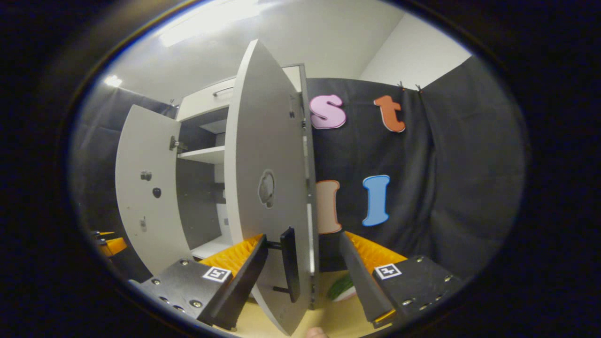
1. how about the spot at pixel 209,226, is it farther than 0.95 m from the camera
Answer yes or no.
No.
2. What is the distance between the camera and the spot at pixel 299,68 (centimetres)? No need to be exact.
38 cm, roughly.
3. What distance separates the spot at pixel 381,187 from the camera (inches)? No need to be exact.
Looks like 26 in.
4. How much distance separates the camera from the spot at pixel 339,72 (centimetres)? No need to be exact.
Roughly 156 cm.
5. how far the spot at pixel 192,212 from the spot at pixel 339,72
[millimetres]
I get 2239 mm.
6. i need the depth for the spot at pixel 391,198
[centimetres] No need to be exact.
Estimated at 66 cm.
